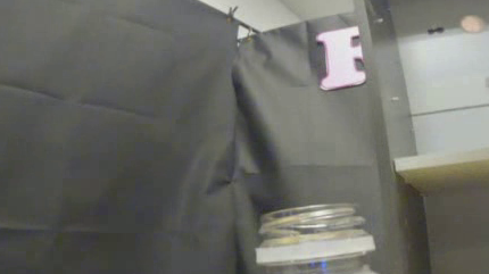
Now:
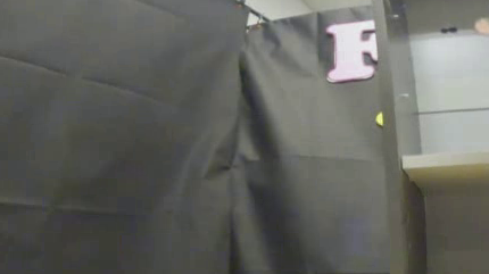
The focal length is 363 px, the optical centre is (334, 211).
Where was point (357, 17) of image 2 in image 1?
[346, 24]
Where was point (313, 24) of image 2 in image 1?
[302, 33]
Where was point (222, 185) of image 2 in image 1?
[224, 200]
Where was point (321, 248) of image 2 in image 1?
hidden
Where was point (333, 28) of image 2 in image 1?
[323, 36]
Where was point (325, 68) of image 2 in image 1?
[318, 77]
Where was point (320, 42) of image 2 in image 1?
[310, 51]
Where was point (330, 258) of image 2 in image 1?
hidden
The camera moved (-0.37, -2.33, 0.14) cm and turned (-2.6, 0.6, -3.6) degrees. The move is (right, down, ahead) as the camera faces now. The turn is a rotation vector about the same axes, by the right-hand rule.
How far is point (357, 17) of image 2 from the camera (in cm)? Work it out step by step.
Match in image 1: (346, 24)
Lens distortion: too large to triangulate
Depth ≈ 130.0 cm
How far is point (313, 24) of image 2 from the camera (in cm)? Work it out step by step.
Match in image 1: (302, 33)
Lens distortion: too large to triangulate
Depth ≈ 134.4 cm
